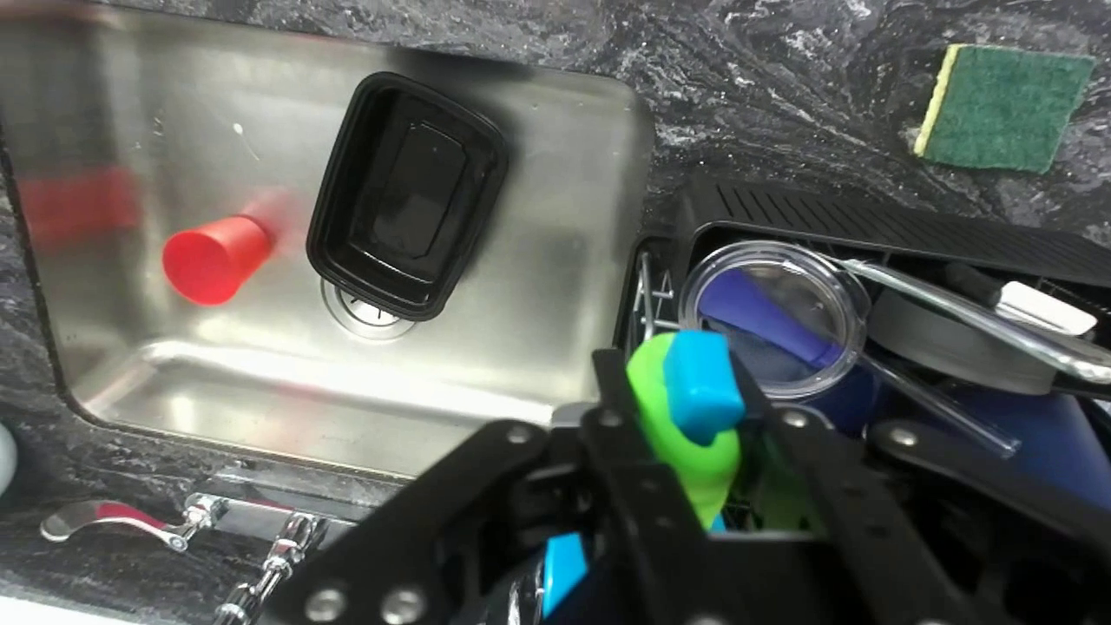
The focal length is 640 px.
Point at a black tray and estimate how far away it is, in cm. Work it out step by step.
Location: (408, 195)
Opposite edges: (327, 168), (485, 230)
Span in pixels = sqrt((485 - 327)^2 + (230 - 168)^2) = 170 px
Physical span ≈ 16.0 cm
Depth = focal length * physical span / span in pixels = 640 * 16.0 / 170 = 60.2 cm
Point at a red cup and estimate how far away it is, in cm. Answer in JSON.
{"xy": [218, 259], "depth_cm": 62.4}
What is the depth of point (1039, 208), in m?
0.436
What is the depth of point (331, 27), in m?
0.445
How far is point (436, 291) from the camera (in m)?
0.654
